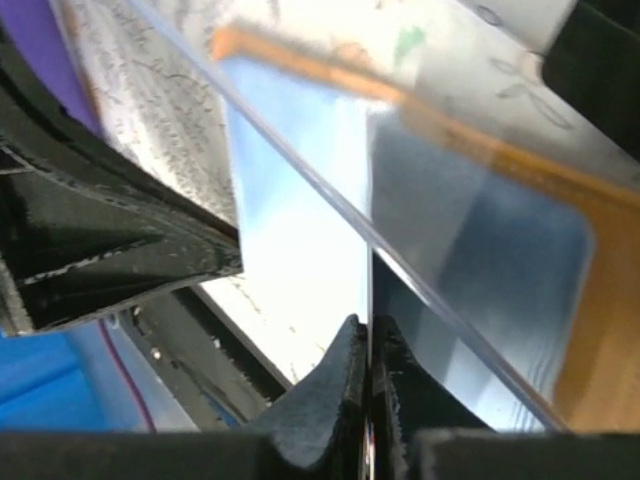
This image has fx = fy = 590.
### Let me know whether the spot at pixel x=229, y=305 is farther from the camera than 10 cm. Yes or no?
Yes

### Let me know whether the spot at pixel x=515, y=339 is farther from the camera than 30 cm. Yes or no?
No

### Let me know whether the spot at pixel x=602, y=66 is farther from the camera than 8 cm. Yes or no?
Yes

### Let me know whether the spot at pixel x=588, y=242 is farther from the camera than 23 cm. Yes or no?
No

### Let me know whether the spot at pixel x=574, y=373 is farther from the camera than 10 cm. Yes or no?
Yes

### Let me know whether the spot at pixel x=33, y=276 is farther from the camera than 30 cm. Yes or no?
No

